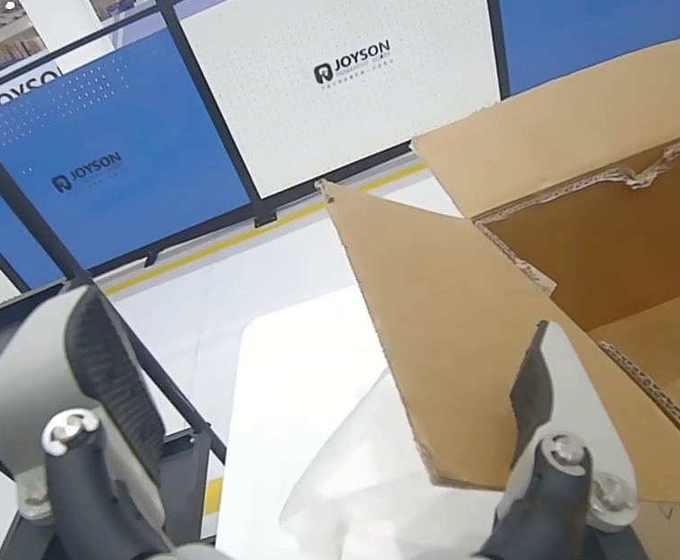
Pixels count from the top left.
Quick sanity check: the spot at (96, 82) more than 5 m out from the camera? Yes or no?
no
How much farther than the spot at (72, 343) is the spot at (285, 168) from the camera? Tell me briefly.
Approximately 2.33 m.
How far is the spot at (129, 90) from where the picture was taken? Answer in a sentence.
The spot at (129, 90) sits about 2.07 m away.
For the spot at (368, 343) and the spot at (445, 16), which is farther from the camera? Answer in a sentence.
The spot at (445, 16) is more distant.
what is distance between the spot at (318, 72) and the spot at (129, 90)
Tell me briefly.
Approximately 0.93 m.
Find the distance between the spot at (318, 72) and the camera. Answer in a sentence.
It's roughly 2.20 m from the lens.
